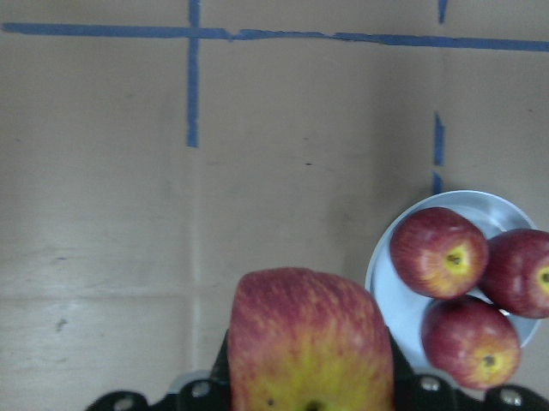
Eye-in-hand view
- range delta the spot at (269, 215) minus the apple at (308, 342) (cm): 26
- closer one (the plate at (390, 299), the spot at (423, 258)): spot at (423, 258)
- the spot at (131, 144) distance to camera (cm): 36
